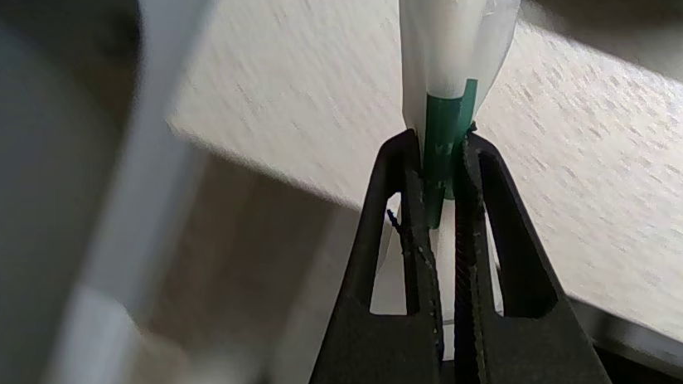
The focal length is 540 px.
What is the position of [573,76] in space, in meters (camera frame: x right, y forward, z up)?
(0.120, 0.273, 0.060)

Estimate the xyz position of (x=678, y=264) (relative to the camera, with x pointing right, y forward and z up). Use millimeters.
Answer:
(174, 270, -37)

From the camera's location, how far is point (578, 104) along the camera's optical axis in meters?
0.274

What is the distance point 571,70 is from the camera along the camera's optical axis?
27.3cm

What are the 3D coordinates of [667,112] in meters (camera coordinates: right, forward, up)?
(0.166, 0.265, 0.041)

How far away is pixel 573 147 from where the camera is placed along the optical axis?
27.6cm

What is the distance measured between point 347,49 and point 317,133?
0.048 metres

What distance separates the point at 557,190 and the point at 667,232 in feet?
0.197

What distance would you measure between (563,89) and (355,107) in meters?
0.110

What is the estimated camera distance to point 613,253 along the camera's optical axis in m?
0.276

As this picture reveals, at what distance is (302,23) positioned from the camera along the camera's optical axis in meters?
0.301

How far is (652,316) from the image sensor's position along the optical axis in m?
0.275

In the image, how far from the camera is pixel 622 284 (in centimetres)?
27.6

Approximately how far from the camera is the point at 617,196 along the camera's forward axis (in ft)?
0.896

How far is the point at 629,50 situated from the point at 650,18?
0.067 ft

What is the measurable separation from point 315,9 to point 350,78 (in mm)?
42

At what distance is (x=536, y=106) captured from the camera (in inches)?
10.96

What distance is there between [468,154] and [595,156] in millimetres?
192
